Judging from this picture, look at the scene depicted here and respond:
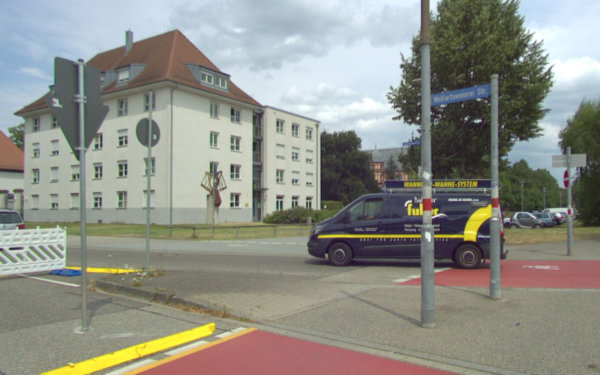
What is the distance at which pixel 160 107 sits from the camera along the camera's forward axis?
39451 mm

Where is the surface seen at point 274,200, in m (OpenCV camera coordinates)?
(-2.72, 1.33, 50.21)

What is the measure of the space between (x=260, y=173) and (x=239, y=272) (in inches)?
1529

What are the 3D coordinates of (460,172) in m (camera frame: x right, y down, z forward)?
(7.70, -0.70, 21.94)

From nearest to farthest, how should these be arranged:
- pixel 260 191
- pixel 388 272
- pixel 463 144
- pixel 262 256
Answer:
pixel 388 272 → pixel 262 256 → pixel 463 144 → pixel 260 191

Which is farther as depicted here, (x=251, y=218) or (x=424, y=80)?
(x=251, y=218)

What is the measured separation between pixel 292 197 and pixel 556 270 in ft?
138

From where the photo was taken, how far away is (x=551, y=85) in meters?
19.6

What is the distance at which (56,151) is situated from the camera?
48.7 meters

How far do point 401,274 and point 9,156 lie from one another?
7273 cm

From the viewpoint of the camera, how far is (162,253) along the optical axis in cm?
1759

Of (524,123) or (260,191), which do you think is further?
(260,191)

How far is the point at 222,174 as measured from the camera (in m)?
43.7

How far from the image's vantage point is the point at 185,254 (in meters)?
17.3

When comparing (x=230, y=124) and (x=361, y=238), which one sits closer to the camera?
(x=361, y=238)

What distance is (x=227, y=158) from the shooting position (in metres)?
44.5

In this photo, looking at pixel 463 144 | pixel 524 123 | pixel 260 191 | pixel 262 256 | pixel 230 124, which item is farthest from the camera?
pixel 260 191

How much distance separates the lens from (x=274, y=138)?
5055cm

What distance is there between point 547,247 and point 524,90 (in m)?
6.96

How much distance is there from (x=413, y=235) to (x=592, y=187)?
33.4 metres

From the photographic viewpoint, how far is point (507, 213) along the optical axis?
11.4m

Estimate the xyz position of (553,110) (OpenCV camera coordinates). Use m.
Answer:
(11.33, -3.36, 20.31)

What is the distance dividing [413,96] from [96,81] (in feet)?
57.2
